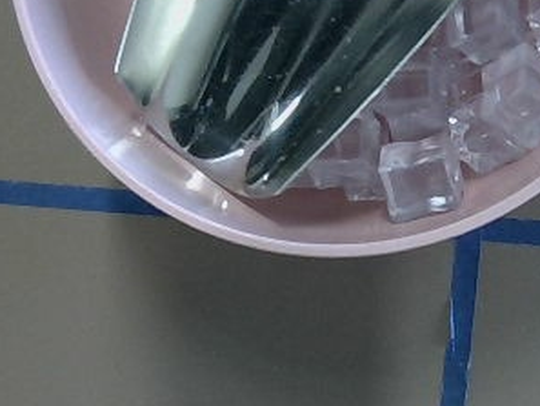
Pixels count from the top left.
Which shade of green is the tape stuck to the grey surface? The tape is blue, not green.
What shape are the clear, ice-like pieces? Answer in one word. Cubes
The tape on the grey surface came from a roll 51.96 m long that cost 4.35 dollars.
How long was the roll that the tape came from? The roll was 51.96 m long.
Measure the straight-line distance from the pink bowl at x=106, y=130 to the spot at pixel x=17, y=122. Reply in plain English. It comes to 11.5 cm.
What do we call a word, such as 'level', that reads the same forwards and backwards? A word that reads the same in both directions is called a palindrome.
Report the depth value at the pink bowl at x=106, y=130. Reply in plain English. Depth: 27.2 cm.
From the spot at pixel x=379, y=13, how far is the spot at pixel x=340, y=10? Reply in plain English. Just about 1.2 cm.
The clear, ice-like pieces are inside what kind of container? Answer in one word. Bowl
